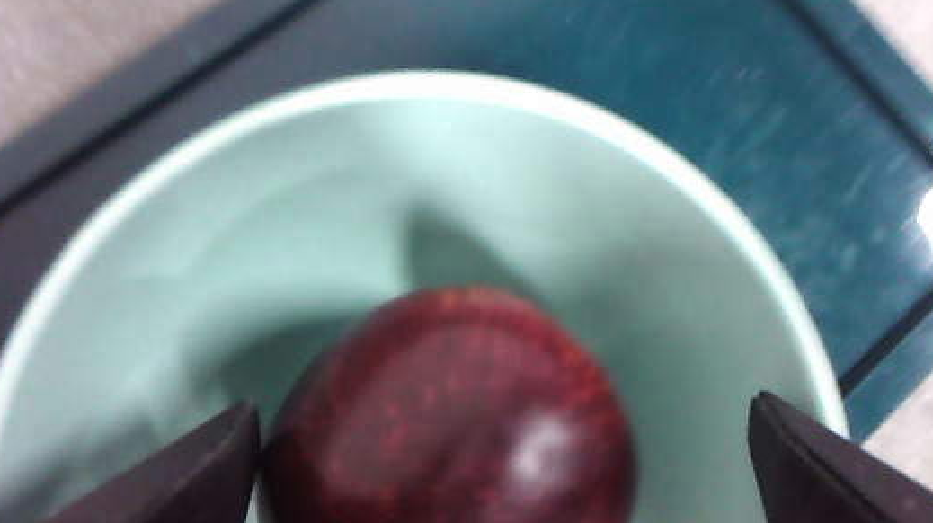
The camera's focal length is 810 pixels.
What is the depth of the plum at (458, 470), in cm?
11.8
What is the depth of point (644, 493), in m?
0.158
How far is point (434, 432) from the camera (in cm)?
11.1
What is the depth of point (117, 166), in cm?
17.1
